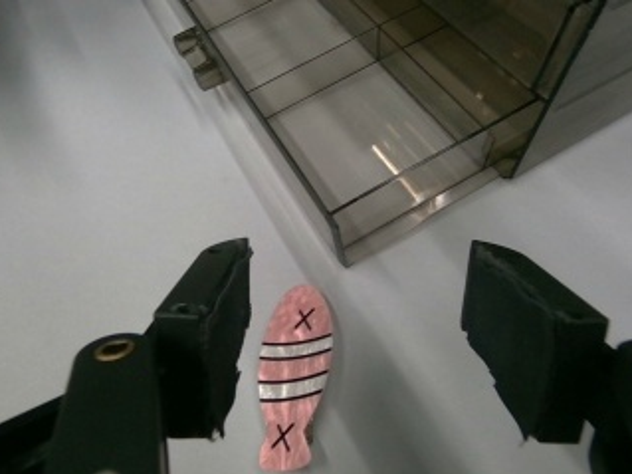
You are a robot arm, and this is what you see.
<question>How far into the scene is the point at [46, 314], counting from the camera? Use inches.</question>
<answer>6.1 in</answer>
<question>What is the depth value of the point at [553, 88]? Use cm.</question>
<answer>12.5 cm</answer>
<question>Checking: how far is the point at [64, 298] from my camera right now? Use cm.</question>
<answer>15.8 cm</answer>
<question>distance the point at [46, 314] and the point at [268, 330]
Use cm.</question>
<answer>8.4 cm</answer>
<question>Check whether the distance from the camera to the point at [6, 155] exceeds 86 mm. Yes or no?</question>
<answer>Yes</answer>
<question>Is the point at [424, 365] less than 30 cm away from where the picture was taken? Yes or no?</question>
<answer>Yes</answer>
